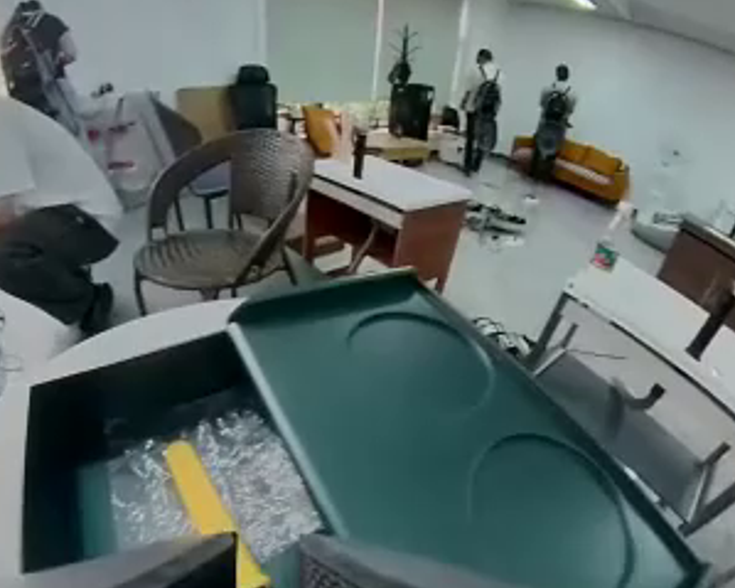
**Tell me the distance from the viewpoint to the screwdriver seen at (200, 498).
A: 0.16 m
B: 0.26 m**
A

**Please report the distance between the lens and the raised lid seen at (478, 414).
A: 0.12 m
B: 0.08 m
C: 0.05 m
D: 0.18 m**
D

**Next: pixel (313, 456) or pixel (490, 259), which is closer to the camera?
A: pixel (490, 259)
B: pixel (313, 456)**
B

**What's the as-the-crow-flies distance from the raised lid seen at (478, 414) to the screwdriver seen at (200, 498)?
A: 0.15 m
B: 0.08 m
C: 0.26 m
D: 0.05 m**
A

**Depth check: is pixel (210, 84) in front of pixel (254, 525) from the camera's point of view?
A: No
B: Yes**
A

